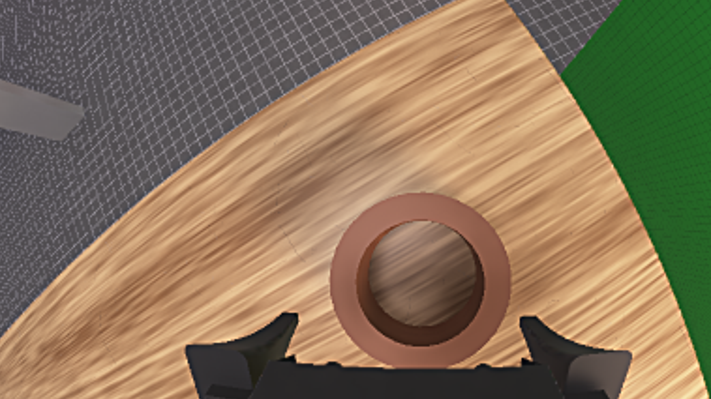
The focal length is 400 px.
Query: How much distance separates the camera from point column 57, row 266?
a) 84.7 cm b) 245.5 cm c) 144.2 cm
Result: c)
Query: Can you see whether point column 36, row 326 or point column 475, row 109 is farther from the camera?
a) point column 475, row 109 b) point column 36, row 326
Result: b)
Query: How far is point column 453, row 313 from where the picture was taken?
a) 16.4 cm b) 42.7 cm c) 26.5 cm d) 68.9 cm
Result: c)
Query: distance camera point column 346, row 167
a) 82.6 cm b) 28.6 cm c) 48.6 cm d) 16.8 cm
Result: b)
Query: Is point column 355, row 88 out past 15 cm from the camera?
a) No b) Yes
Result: b)
